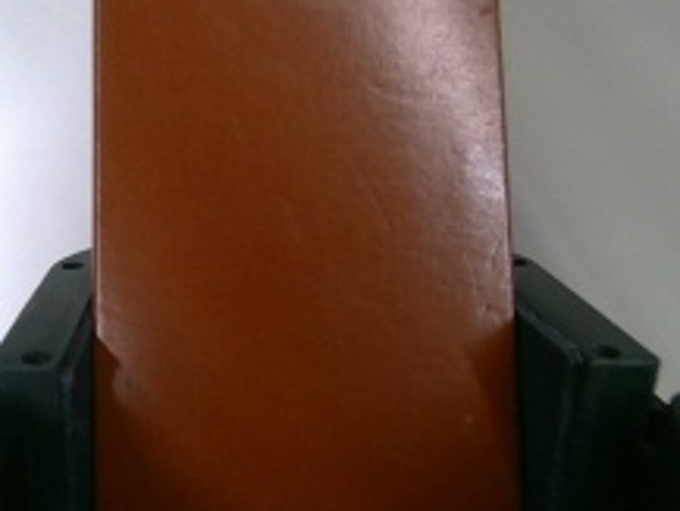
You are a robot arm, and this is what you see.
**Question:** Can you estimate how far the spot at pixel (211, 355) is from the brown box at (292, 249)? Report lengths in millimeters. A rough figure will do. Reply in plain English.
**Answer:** Straight line: 15 mm.

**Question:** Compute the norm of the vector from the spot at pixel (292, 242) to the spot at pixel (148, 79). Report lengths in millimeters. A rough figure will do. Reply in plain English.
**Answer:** The distance is about 26 mm.

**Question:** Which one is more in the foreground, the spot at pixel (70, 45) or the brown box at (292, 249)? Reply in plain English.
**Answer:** The brown box at (292, 249), I think.

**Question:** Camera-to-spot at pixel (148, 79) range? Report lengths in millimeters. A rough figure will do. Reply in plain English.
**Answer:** About 78 mm.

